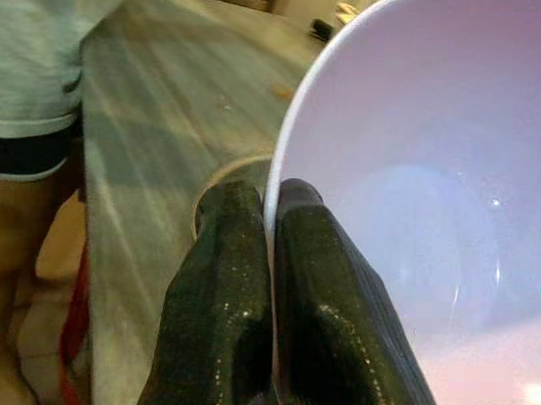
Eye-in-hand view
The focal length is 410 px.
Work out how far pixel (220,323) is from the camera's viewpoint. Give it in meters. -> 0.058
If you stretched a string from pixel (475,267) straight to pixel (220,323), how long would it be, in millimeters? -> 110
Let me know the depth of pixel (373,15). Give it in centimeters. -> 8.5
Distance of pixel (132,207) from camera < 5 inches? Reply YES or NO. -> NO
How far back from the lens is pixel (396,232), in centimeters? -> 13.1
